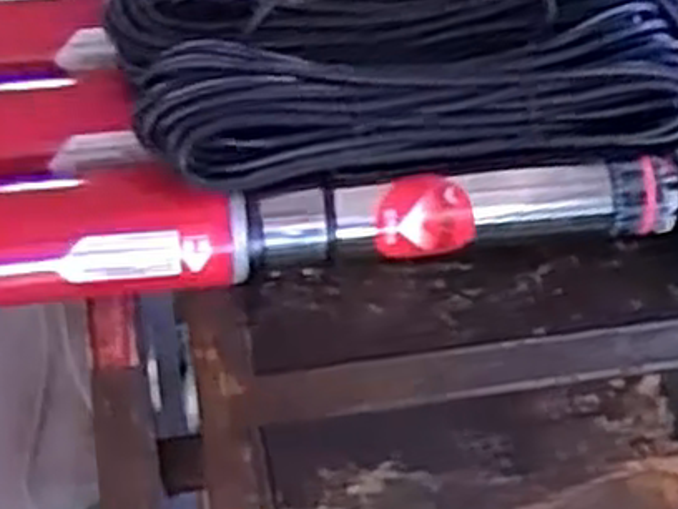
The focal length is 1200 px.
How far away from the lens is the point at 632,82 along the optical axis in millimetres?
750

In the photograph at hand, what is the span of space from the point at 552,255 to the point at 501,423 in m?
0.12

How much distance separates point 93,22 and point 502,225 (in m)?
0.30

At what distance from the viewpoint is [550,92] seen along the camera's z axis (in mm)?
748

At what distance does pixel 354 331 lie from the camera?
76.9 centimetres

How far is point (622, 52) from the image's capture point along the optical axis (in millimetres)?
752

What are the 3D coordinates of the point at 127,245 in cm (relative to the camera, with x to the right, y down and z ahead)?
(-12.6, -0.5, 70.5)

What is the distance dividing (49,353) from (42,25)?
2.911 ft

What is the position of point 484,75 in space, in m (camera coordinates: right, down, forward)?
(0.090, -0.111, 0.742)

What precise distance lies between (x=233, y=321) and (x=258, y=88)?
15.2 cm

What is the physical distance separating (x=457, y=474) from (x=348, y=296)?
0.13 metres

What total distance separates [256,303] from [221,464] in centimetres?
10.8

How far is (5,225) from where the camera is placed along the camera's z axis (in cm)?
71.1

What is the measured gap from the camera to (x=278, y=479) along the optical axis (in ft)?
2.34

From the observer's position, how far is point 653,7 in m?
0.78

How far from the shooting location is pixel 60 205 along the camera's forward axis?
71.8 centimetres

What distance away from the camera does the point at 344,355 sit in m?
0.76

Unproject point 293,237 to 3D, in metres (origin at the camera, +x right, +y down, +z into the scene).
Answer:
(-0.028, -0.011, 0.739)
